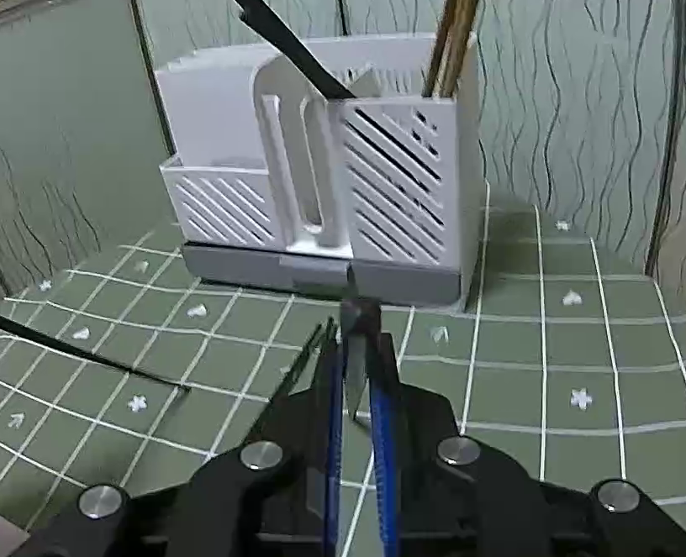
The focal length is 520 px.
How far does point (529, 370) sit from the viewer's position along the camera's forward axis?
12.60 inches

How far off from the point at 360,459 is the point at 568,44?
519 mm

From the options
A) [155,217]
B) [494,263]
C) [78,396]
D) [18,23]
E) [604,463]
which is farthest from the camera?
[155,217]

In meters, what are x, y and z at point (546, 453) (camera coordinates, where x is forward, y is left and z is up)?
(0.270, -0.116, -0.103)

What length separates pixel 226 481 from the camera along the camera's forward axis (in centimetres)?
7.6

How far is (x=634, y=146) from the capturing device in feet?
1.830

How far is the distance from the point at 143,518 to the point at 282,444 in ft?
0.093

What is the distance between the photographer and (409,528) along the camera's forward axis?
0.072 metres

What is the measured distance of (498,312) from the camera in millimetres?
370

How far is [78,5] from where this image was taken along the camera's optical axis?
731 millimetres

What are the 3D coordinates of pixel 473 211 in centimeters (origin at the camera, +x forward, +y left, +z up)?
(36.4, -9.5, 4.8)

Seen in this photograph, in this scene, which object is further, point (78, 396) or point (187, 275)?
point (187, 275)

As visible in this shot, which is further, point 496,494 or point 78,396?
point 78,396

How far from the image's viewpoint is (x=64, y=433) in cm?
32.2

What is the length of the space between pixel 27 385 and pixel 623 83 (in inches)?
27.21

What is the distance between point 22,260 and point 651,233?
0.985 metres

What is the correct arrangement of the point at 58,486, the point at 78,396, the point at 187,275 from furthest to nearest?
the point at 187,275
the point at 78,396
the point at 58,486

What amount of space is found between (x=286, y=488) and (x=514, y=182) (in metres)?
0.669

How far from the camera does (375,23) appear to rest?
0.641 metres

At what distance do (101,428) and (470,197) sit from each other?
0.304 meters

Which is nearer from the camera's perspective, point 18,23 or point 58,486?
point 58,486

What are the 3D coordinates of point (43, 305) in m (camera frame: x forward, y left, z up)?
(0.440, 0.289, -0.032)

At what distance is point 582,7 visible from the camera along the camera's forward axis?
0.492 metres
